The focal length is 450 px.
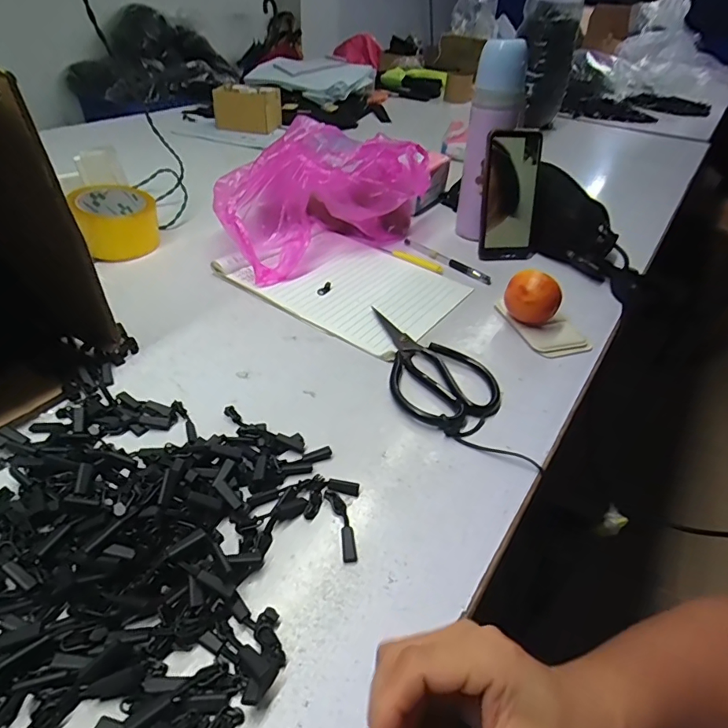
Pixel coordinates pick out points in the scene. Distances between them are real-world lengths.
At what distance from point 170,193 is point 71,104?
6.659 ft

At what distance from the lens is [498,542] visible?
1.047 ft

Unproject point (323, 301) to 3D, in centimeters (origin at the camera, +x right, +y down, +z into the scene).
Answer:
(-4.8, -7.4, 53.9)

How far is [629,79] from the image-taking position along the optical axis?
5.844 feet

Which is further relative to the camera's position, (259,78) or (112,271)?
(259,78)

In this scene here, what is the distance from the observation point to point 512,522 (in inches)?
13.07

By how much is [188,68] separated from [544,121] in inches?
66.19

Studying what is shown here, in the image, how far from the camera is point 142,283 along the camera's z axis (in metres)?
0.556

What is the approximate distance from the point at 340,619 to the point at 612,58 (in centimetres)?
228.9

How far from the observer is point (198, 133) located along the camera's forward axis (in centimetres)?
104.5

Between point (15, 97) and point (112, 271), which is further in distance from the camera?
point (112, 271)

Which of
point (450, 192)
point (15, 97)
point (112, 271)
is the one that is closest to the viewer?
point (15, 97)

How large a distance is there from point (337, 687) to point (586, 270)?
0.566 metres

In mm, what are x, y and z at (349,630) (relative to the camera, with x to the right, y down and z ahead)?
(-9, 159, 271)

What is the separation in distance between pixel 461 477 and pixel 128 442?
270mm

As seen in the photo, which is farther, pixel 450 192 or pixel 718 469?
pixel 718 469

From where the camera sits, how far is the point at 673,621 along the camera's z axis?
0.297 m

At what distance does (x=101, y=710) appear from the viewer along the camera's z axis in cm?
23.5

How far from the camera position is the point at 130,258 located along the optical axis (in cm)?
60.0

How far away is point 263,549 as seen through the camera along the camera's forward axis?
1.007 ft

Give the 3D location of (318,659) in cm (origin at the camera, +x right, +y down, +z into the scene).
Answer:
(-2.6, 16.9, 25.9)

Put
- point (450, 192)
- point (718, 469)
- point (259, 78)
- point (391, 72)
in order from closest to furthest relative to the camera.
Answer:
point (450, 192), point (259, 78), point (391, 72), point (718, 469)

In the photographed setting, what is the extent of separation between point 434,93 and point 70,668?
5.671ft
